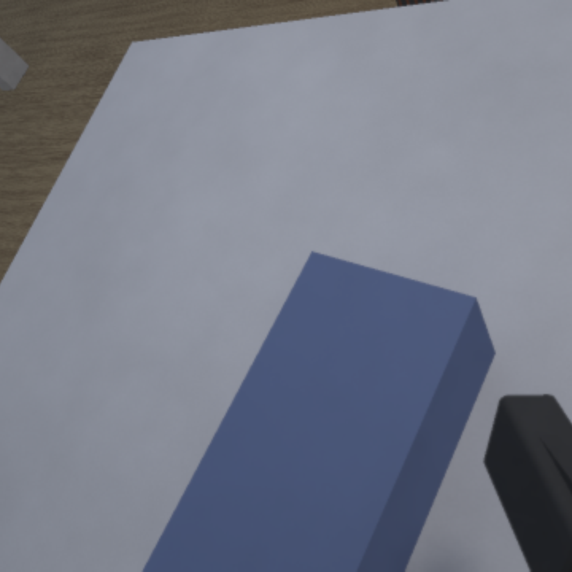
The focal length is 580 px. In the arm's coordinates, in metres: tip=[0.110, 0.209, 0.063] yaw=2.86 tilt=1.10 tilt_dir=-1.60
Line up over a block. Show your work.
Block: at (336, 429)
Where the gripper would land, going straight down: (295, 476)
Error right in the image ≈ 0.010 m
Error up in the image ≈ 0.009 m
Image right, in the arm's axes = (cos(yaw), sin(yaw)) = (cos(2.86), sin(2.86)) = (-0.961, 0.278)
Image up, in the arm's axes = (-sin(yaw), cos(yaw)) = (-0.278, -0.961)
Move = error right * image right + error up * image up = 0.010 * (-0.961, 0.278) + 0.009 * (-0.278, -0.961) = (-0.012, -0.006) m
Goal = tip + move = (0.110, 0.209) + (-0.012, -0.006) = (0.098, 0.203) m
Distance to move = sqrt((-0.012)^2 + (-0.006)^2) = 0.013 m
Lined up to begin with (within 0.02 m)? 0.013 < 0.02, so yes
